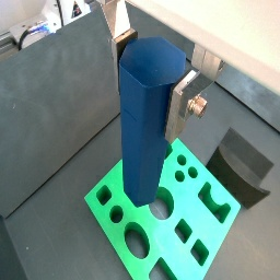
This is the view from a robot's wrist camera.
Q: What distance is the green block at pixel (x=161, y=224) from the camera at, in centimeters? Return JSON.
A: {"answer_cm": 33.1}
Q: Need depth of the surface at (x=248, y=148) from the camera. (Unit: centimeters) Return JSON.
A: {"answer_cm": 44.2}
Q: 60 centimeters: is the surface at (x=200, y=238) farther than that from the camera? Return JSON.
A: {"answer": false}
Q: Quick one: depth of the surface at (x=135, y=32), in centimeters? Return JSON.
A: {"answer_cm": 14.6}
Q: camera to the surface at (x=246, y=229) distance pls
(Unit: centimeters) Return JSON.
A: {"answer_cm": 38.4}
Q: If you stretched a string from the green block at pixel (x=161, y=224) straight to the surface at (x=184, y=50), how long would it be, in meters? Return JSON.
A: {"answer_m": 0.498}
